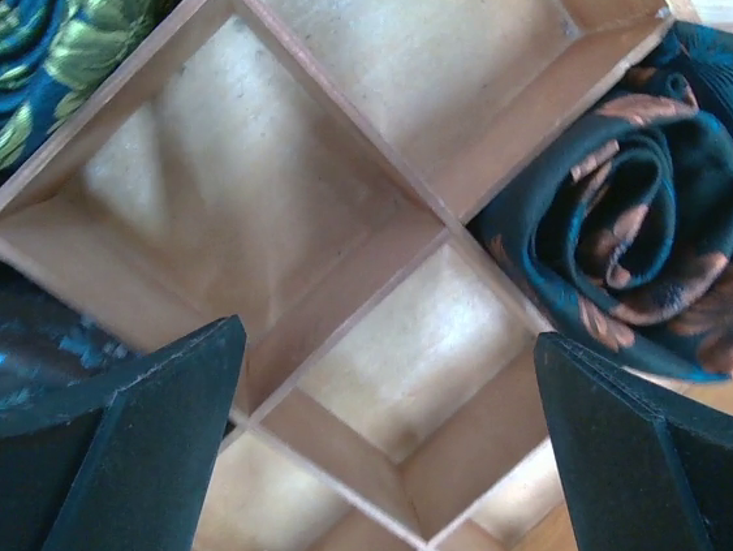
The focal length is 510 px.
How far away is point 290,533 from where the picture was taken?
226 mm

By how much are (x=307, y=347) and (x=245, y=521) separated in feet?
0.367

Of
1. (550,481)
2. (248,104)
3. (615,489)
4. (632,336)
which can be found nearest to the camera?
(615,489)

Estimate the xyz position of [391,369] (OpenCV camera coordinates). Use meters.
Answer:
(0.010, 0.038, 0.208)

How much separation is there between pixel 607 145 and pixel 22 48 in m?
0.139

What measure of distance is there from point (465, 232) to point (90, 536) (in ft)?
0.351

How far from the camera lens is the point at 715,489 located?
0.064 metres

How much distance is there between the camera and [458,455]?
0.658 feet

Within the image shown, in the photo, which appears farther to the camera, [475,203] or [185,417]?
[475,203]

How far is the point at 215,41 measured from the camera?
0.159 metres

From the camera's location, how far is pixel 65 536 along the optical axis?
7.4cm

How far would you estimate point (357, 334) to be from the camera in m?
0.200

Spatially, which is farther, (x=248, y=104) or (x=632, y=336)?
(x=248, y=104)

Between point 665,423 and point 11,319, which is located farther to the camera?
point 11,319

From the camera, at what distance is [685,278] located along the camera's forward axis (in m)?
0.154

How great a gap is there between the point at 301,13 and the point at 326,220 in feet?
0.223

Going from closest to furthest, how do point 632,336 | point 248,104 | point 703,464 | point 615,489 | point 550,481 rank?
point 703,464, point 615,489, point 632,336, point 248,104, point 550,481

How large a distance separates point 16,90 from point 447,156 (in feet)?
0.419

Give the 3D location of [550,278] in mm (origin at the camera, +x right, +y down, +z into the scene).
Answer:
(50, 1, 136)

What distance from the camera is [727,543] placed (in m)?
0.063

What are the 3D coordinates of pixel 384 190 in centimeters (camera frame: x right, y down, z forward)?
(0.7, -3.1, 18.4)

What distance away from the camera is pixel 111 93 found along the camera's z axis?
113 millimetres

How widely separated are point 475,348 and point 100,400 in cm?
15.5
